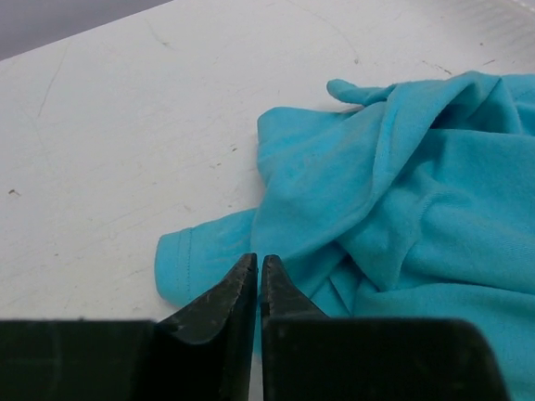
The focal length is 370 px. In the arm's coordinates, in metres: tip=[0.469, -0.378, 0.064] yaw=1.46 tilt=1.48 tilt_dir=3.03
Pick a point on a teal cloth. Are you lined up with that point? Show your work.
Teal cloth: at (425, 201)
Going straight down, the gripper lands at: (269, 303)
Offset right in the picture ≈ 0.061 m
Offset up in the picture ≈ 0.009 m
Picture right, in the arm's axes = (cos(yaw), sin(yaw)) = (cos(1.46), sin(1.46)) = (0.111, 0.994)
Picture up, in the arm's axes = (-sin(yaw), cos(yaw)) = (-0.994, 0.111)
Move = offset right · picture right + offset up · picture up = 0.061 · (0.111, 0.994) + 0.009 · (-0.994, 0.111) = (-0.002, 0.062) m
Goal = tip + move = (0.469, -0.378) + (-0.002, 0.062) = (0.467, -0.316) m
Length of the move = √((-0.002)² + 0.062²) = 0.062 m
Lined up (within 0.02 m)? 0.062 ≥ 0.02, so no
